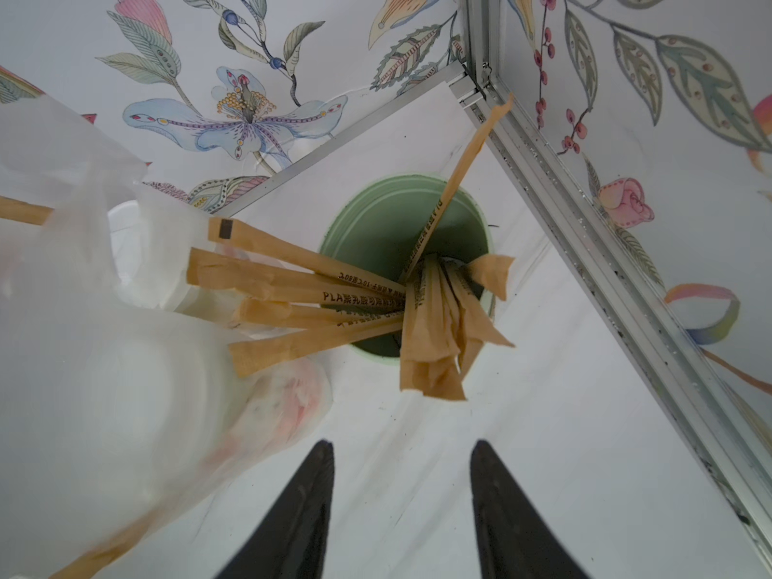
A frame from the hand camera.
If a cord tied at the lens exactly reached the printed brown stick located at (x=232, y=232), would it be too short for the mint-green cup located at (x=373, y=232)? yes
To reach the printed brown stick located at (x=232, y=232) starting at the mint-green cup located at (x=373, y=232), which would be the wrong way to move in the image, right or left? right
If the image were spun half a turn in its own plane, would the mint-green cup located at (x=373, y=232) lie to the left or right of the printed brown stick located at (x=232, y=232)? left
